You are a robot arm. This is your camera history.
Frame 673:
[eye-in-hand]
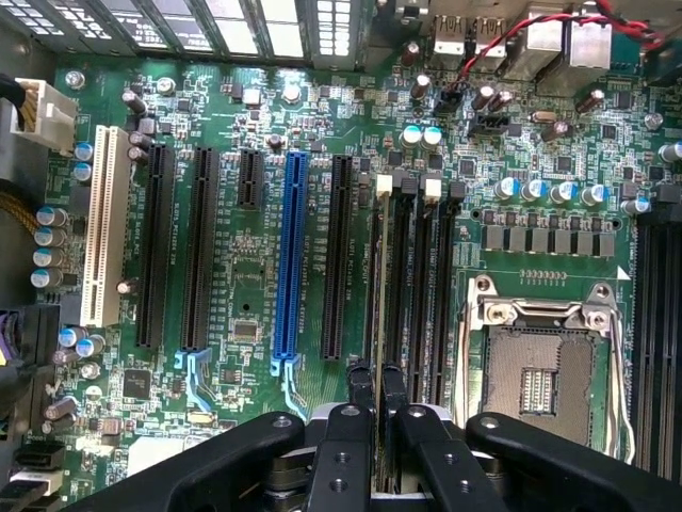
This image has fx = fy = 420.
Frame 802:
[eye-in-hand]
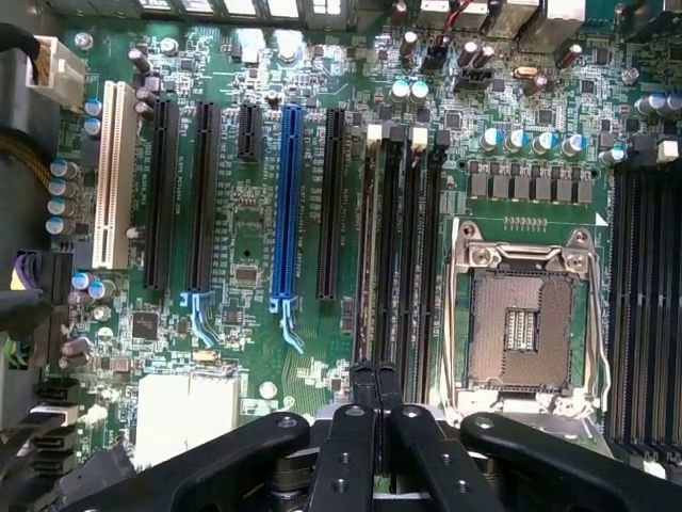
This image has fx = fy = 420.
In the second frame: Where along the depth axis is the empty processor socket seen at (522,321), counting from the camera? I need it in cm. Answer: 20.3
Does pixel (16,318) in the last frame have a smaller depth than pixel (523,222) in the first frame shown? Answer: Yes.
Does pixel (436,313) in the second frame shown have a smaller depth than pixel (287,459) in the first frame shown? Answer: No.
